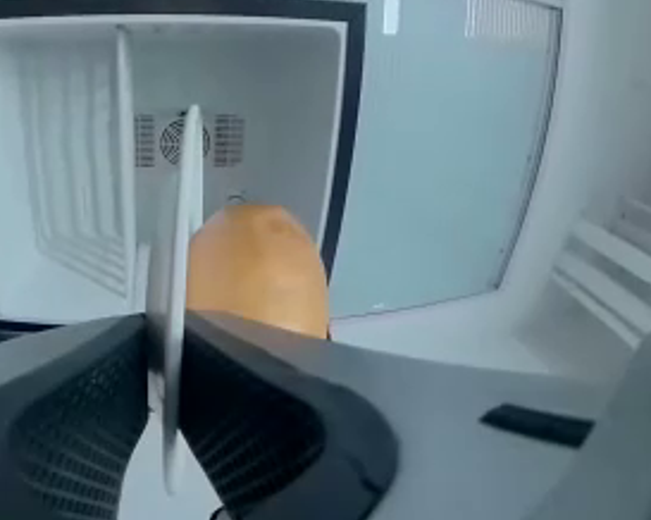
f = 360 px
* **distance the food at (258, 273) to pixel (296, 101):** 37.3 centimetres
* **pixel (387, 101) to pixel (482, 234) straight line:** 69.1 centimetres
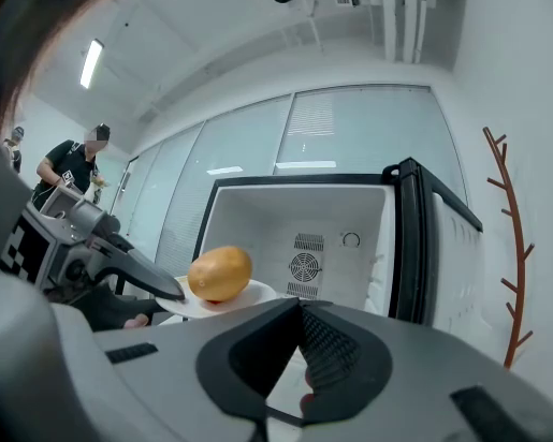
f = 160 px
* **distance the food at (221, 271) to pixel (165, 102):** 412.5 centimetres
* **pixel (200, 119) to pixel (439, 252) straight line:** 231.6 centimetres
